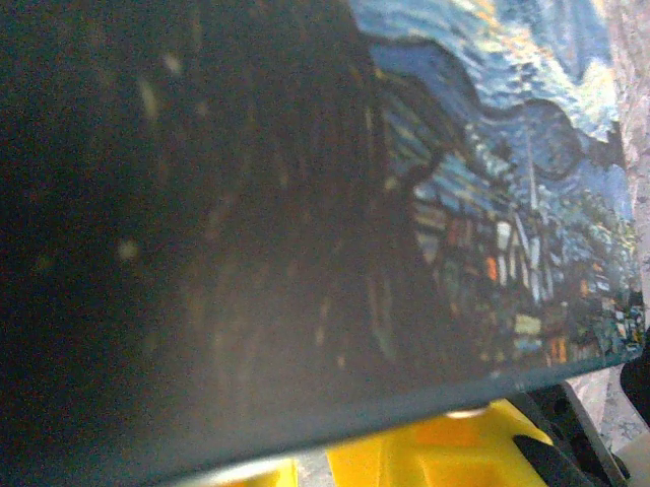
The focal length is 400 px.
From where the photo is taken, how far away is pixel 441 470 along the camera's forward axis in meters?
0.06

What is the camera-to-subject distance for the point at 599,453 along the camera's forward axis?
127 millimetres

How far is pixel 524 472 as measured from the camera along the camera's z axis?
5.3cm

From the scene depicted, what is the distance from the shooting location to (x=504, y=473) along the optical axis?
53mm

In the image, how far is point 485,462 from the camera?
5.6 cm

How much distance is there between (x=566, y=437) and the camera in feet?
0.44

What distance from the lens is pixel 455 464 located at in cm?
5.6

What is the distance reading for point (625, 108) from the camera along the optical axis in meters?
0.40

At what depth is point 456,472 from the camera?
5.6 cm
